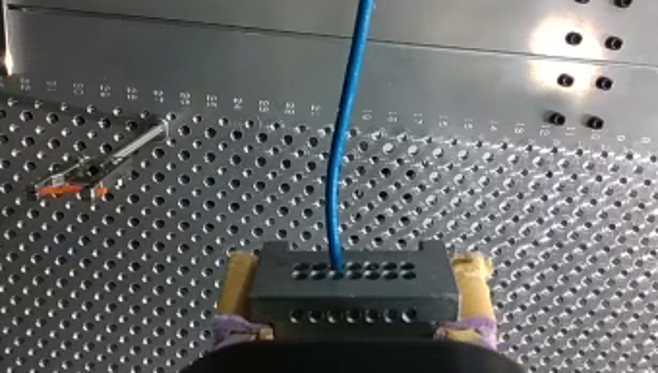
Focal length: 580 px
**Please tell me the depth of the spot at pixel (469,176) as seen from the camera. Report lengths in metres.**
0.463 metres

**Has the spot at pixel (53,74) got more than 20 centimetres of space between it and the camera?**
yep

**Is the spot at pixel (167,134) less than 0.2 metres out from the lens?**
nope

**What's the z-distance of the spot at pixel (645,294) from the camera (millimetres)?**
492 millimetres

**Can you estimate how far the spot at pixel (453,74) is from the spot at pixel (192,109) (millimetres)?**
201 millimetres

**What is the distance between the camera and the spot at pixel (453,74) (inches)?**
17.3 inches

